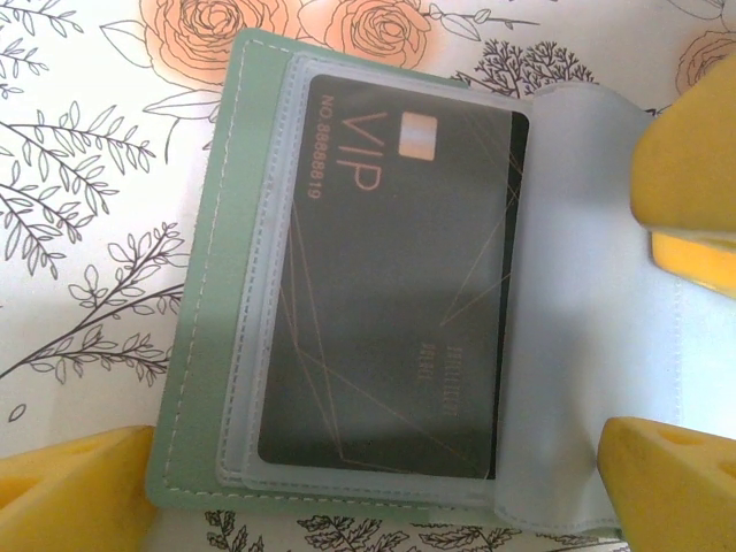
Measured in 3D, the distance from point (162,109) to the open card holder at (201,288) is 5 centimeters.
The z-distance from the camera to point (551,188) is 10 centimeters.
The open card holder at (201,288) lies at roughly 9 centimeters from the camera.
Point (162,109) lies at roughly 11 centimeters from the camera.
